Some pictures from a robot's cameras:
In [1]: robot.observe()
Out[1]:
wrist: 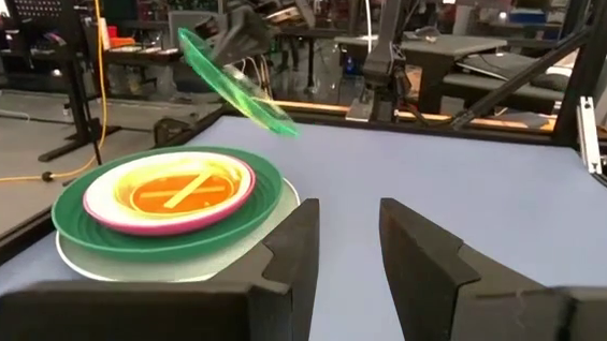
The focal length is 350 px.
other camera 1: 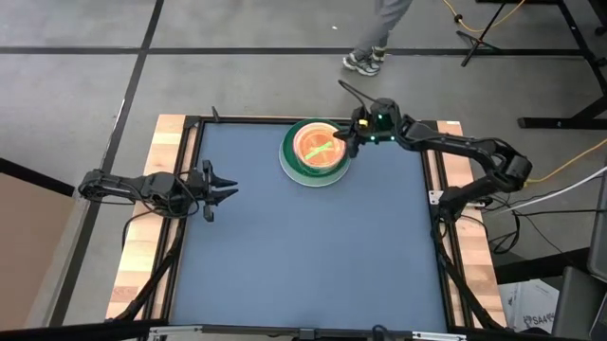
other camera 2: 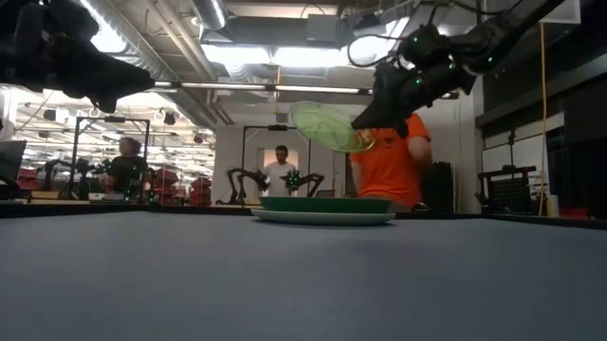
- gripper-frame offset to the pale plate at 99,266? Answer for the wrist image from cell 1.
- left 0.210 m; down 0.152 m; forward 0.164 m
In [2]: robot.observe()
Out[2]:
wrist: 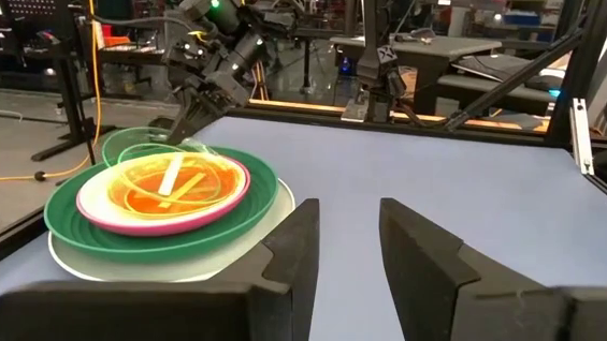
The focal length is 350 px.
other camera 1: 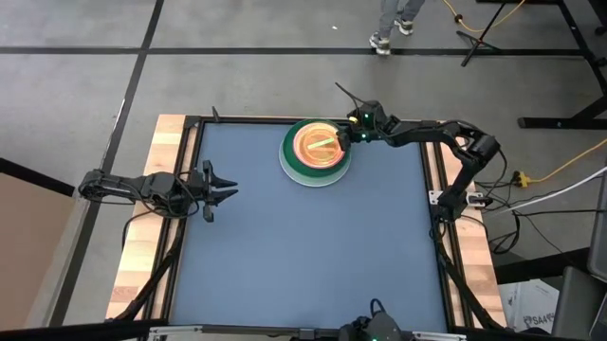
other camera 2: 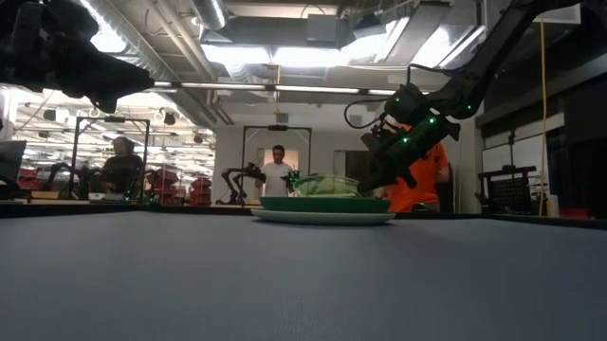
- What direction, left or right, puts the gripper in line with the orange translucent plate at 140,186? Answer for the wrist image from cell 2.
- left
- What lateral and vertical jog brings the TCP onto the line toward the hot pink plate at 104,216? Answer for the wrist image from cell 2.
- left 0.229 m; down 0.130 m
